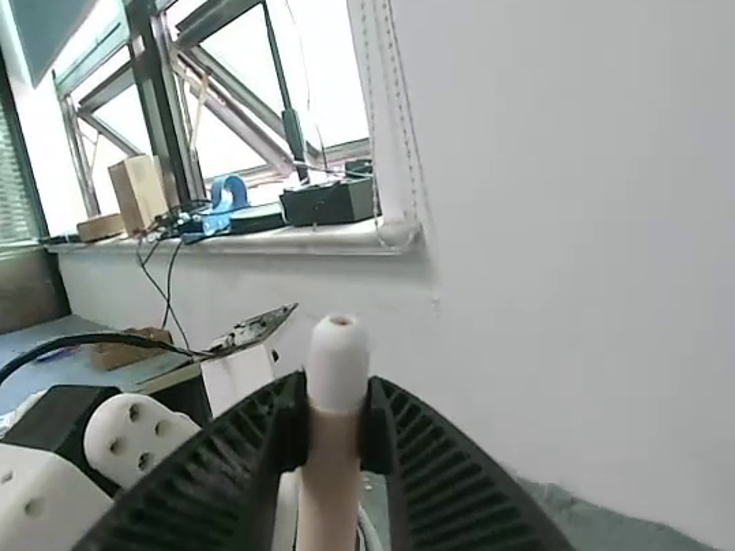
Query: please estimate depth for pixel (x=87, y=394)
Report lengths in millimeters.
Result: about 198mm
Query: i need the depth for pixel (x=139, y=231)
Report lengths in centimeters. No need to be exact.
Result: about 147cm
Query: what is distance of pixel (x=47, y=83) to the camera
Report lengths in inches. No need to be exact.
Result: about 86in
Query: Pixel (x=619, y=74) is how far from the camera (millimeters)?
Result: about 465mm
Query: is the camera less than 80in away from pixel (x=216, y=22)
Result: yes
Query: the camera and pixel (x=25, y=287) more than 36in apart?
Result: yes
